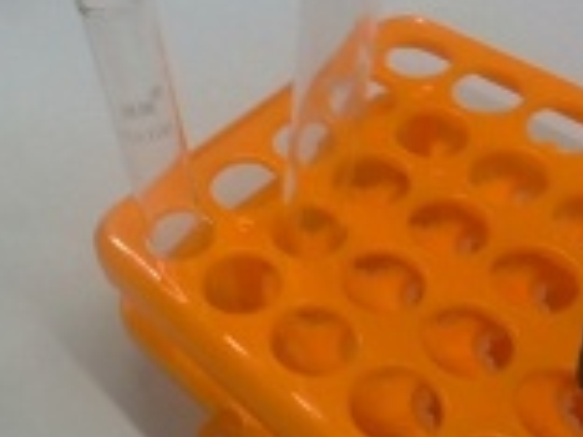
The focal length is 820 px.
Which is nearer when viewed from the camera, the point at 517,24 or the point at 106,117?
the point at 106,117

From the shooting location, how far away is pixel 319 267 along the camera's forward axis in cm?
19.2

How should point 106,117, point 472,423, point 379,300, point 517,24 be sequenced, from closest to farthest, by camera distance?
point 472,423, point 379,300, point 106,117, point 517,24

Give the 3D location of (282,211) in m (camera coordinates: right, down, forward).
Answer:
(-0.003, -0.002, 0.206)

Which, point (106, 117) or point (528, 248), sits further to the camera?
point (106, 117)

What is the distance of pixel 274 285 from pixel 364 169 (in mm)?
42

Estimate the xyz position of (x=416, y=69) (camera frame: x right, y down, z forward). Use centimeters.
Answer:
(3.6, -4.5, 26.1)

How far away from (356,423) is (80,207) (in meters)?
0.143

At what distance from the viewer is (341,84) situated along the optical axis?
0.552 ft

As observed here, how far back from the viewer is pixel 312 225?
0.203 meters

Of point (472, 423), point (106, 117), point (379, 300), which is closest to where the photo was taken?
point (472, 423)

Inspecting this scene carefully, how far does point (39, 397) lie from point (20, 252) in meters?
0.057

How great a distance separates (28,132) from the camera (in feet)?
0.985

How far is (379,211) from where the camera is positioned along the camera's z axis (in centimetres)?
20.5

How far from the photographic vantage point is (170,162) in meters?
0.179

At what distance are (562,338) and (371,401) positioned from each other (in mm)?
41

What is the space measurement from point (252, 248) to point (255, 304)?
0.53 inches

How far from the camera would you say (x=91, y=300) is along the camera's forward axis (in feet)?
0.813

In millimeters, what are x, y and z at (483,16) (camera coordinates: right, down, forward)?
(71, -77, 334)

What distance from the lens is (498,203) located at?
206 millimetres

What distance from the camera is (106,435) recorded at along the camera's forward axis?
0.217 m

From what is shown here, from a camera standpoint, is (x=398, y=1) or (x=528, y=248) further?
(x=398, y=1)

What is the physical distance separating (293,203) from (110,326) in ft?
0.247
